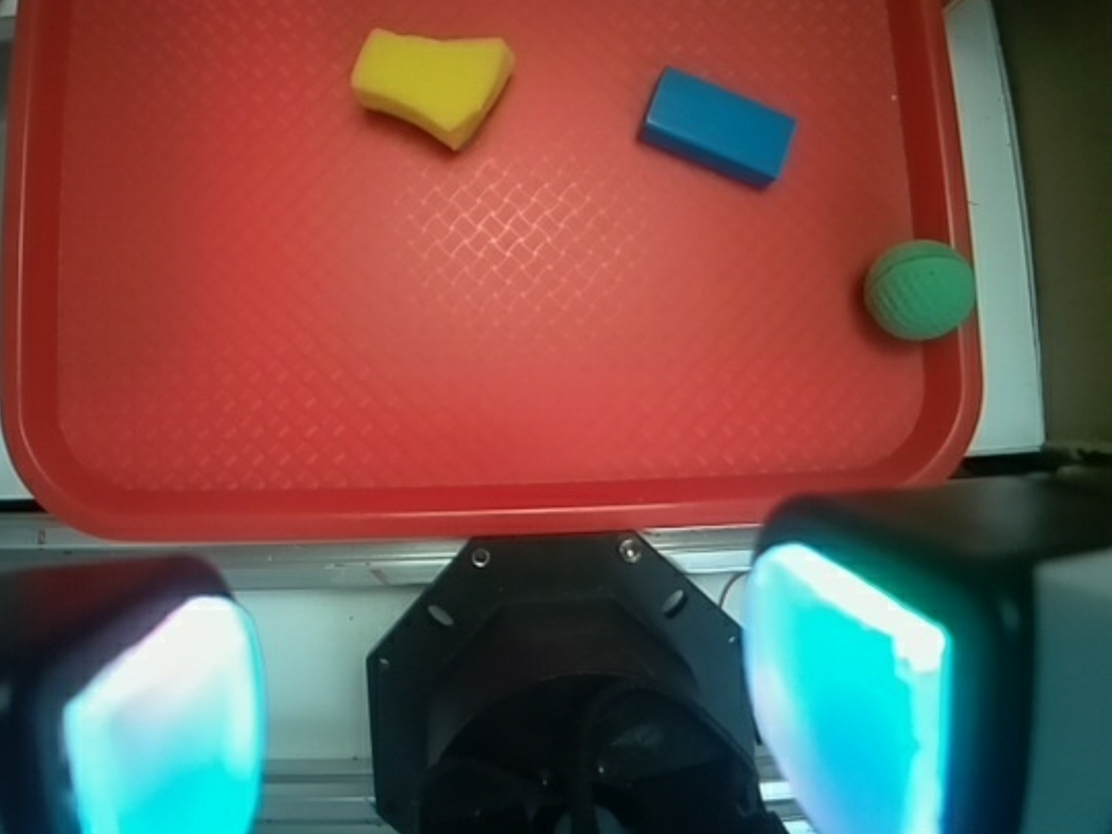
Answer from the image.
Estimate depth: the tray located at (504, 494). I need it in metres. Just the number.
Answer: 0.281
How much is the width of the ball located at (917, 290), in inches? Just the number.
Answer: 1.6
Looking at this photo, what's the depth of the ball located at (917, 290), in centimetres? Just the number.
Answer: 26.1
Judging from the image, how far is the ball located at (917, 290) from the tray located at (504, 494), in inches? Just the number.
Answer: 7.2
